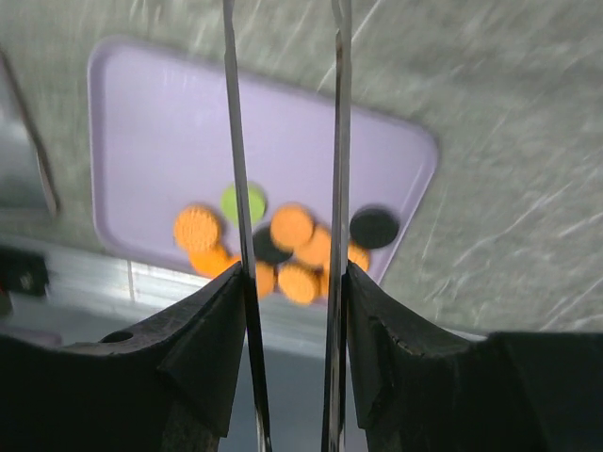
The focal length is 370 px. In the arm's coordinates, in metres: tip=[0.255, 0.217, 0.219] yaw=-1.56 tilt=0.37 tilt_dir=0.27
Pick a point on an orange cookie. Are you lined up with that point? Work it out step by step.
Orange cookie: pixel (198, 225)
Where the gripper would land: (327, 131)
Error right in the picture ≈ -0.126 m
Error up in the picture ≈ -0.094 m
Picture right, in the arm's axes = (cos(yaw), sin(yaw)) = (cos(-1.56), sin(-1.56)) = (0.011, -1.000)
Picture up, in the arm's axes = (-sin(yaw), cos(yaw)) = (1.000, 0.011)
Move = error right * picture right + error up * picture up = -0.126 * (0.011, -1.000) + (-0.094) * (1.000, 0.011) = (-0.095, 0.125) m
New position = tip + move = (0.255, 0.217) + (-0.095, 0.125) = (0.160, 0.342) m
Length of the move = sqrt((-0.095)^2 + 0.125^2) = 0.157 m
Lined up (within 0.02 m)? 0.157 >= 0.02, so no
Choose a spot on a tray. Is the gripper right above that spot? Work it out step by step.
Tray: pixel (160, 131)
Where the gripper would land: (327, 131)
Error right in the picture ≈ -0.153 m
Error up in the picture ≈ -0.003 m
Picture right, in the arm's axes = (cos(yaw), sin(yaw)) = (cos(-1.56), sin(-1.56)) = (0.011, -1.000)
Picture up, in the arm's axes = (-sin(yaw), cos(yaw)) = (1.000, 0.011)
Move = error right * picture right + error up * picture up = -0.153 * (0.011, -1.000) + (-0.003) * (1.000, 0.011) = (-0.005, 0.153) m
New position = tip + move = (0.255, 0.217) + (-0.005, 0.153) = (0.250, 0.370) m
Length of the move = sqrt((-0.005)^2 + 0.153^2) = 0.153 m
Lined up (within 0.02 m)? 0.153 >= 0.02, so no
